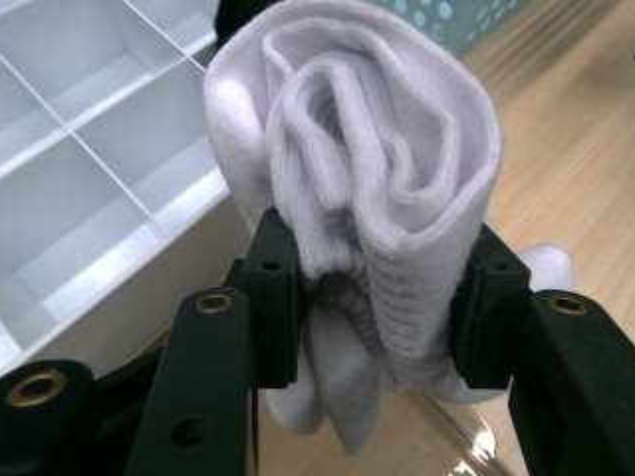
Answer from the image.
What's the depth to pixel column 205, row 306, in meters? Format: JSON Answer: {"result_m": 0.075}
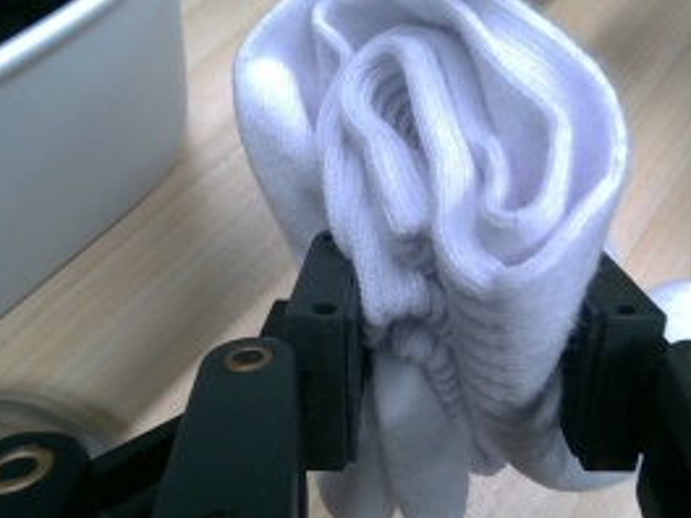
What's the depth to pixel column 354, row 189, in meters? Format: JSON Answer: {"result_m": 0.094}
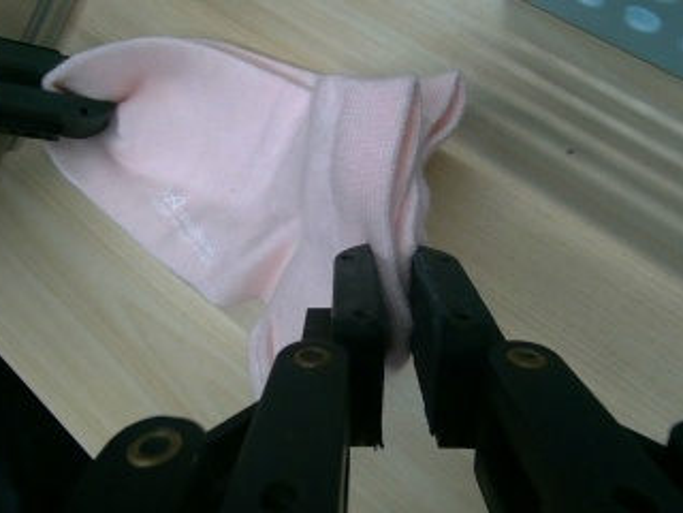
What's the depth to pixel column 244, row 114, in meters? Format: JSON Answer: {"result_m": 0.168}
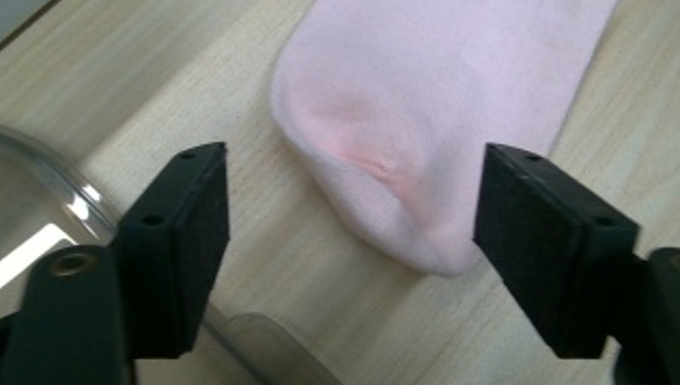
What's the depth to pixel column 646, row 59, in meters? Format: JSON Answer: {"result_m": 0.146}
